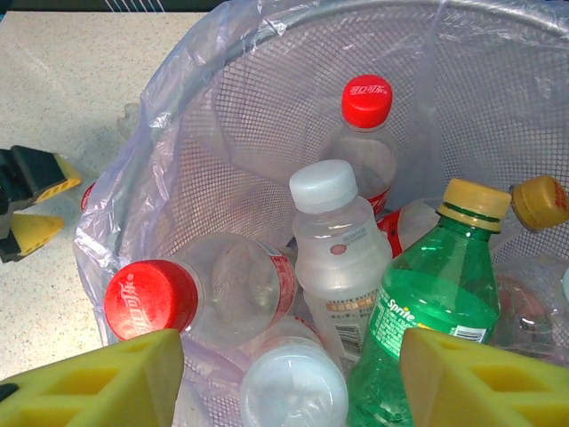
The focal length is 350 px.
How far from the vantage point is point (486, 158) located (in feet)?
0.807

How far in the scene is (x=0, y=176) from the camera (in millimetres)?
333

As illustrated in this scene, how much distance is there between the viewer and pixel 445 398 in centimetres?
6.9

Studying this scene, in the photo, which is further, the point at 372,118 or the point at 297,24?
the point at 372,118

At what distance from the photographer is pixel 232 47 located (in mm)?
187

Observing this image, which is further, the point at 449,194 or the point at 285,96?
the point at 285,96

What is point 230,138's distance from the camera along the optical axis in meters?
0.220

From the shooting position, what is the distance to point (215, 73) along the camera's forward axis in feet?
0.611

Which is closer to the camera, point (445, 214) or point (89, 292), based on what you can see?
point (89, 292)

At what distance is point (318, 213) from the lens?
216 mm

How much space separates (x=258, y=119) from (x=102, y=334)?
5.99 inches

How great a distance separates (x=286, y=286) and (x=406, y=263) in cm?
7.2

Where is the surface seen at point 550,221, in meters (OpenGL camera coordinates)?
(0.134, -0.002, -0.174)

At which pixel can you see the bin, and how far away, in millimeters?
(267, 152), 256 millimeters

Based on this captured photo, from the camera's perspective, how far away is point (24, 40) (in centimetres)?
68.1

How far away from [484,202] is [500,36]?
9.0 centimetres

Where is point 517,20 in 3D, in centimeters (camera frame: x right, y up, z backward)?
(11.6, 9.8, -17.3)

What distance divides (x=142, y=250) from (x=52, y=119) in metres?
0.573
